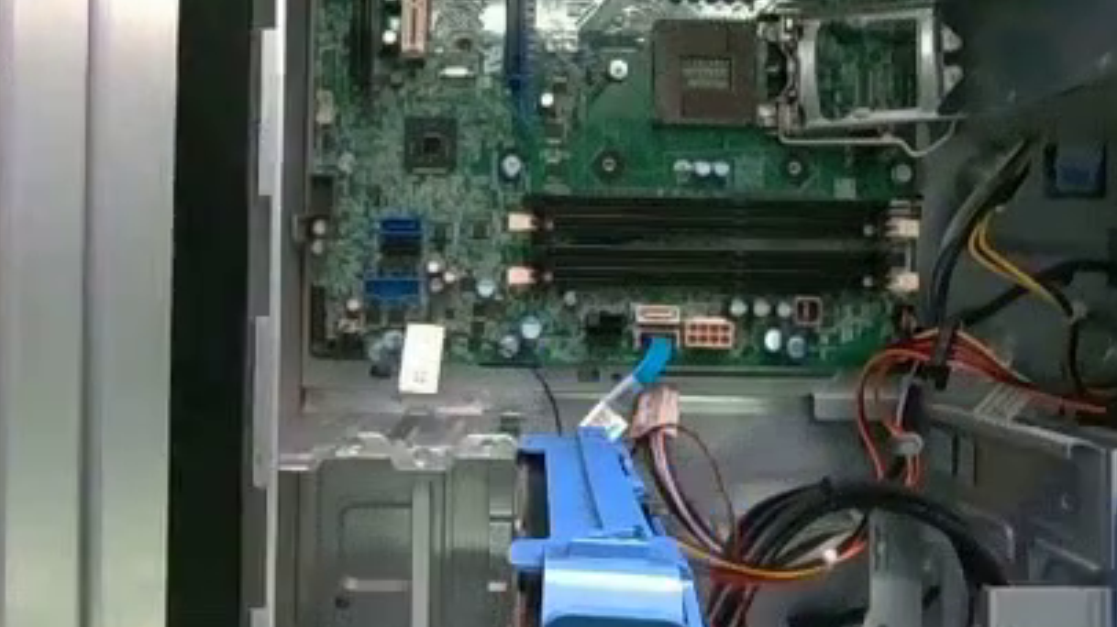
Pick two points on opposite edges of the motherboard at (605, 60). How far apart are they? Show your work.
Physical span ≈ 24.7 cm
Opposite edges: (313, 59), (943, 63)
Span in the image = √((943 − 313)² + (63 − 59)²) = 630 px
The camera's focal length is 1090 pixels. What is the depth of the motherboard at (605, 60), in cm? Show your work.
Distance from the camera = focal length × physical span / span in the image = 1090 × 24.7 / 630 = 42.7 cm
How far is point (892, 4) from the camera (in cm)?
42.0
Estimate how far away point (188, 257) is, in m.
0.28
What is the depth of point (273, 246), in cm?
28.6
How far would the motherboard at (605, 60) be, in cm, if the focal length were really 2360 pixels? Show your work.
Distance from the camera = focal length × physical span / span in the image = 2360 × 24.7 / 630 = 92.5 cm
